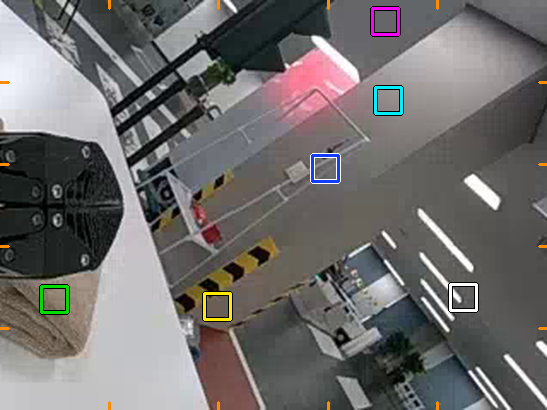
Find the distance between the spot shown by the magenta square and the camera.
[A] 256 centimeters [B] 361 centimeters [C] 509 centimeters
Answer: B
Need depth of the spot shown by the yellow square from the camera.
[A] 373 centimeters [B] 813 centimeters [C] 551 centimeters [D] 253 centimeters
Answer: D
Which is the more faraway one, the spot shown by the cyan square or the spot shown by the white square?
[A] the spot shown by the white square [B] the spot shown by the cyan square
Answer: A
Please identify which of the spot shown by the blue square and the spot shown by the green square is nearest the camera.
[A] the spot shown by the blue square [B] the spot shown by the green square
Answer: B
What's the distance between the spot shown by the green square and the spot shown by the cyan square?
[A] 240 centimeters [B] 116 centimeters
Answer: A
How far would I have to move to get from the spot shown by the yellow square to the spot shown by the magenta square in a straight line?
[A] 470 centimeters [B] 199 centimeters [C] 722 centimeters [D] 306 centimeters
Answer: D
